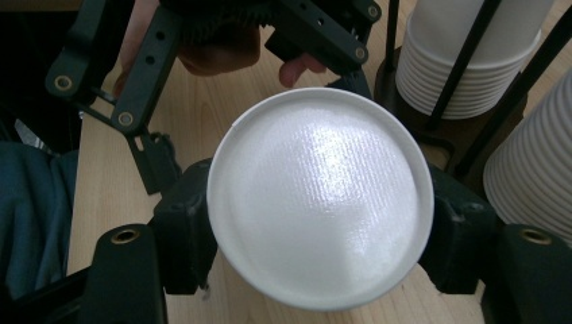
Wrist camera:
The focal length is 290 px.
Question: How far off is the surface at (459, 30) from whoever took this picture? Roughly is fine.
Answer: In this image, the depth of the surface at (459, 30) is roughly 158mm.

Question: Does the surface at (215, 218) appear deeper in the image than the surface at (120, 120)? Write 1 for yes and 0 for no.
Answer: 0

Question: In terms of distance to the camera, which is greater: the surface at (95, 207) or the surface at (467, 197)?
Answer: Of the two, the surface at (95, 207) and the surface at (467, 197), the farther is the surface at (95, 207).

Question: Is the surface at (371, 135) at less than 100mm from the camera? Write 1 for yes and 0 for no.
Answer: 1

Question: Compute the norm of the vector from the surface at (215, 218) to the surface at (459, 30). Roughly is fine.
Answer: Between the surface at (215, 218) and the surface at (459, 30), the distance is 165mm.

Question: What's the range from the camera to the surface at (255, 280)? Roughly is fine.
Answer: The surface at (255, 280) has a depth from the camera of 71mm.

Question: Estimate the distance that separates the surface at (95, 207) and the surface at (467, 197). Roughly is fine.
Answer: Going straight from the surface at (95, 207) to the surface at (467, 197) covers 265mm.

